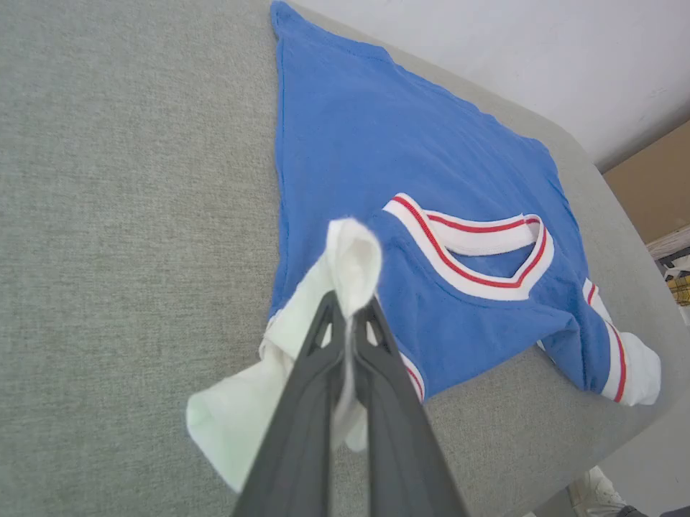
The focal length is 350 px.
Operator: How far does the camera sit from the surface at (210, 72)?
Robot: about 233 mm
Operator: From where this photo was taken, how far away is the surface at (64, 96)?
Robot: about 178 mm
Operator: Which sits in front relative to the camera, the surface at (629, 35) or the surface at (509, 498)?
Robot: the surface at (509, 498)
Operator: ok so the surface at (609, 169) and the surface at (117, 493), which one is further away from the camera in this shot
Robot: the surface at (609, 169)
